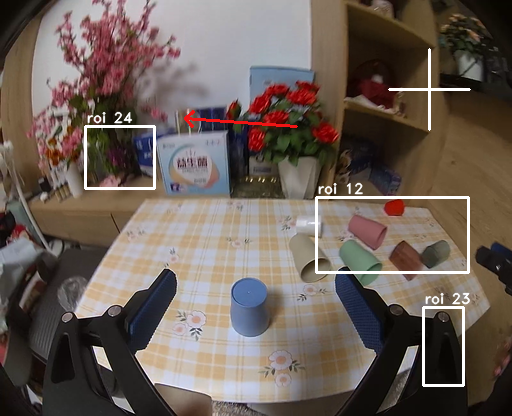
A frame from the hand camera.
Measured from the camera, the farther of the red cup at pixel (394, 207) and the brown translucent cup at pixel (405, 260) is the red cup.
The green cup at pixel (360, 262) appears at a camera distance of three hundred sixty-nine millimetres.
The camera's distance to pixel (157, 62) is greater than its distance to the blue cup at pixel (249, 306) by four hundred twenty-six millimetres.
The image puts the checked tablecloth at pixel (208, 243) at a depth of five hundred two millimetres.
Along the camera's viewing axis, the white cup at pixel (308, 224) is four hundred ninety-six millimetres out.
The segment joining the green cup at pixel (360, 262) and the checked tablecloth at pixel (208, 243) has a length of three hundred seventy-one millimetres.
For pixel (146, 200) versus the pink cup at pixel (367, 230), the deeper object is pixel (146, 200).
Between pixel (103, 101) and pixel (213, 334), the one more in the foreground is pixel (213, 334).
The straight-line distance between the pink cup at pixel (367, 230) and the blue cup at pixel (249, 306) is three hundred eighty-seven millimetres.
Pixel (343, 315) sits three hundred twenty-seven millimetres from the camera.
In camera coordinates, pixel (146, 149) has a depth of eight hundred forty-six millimetres.
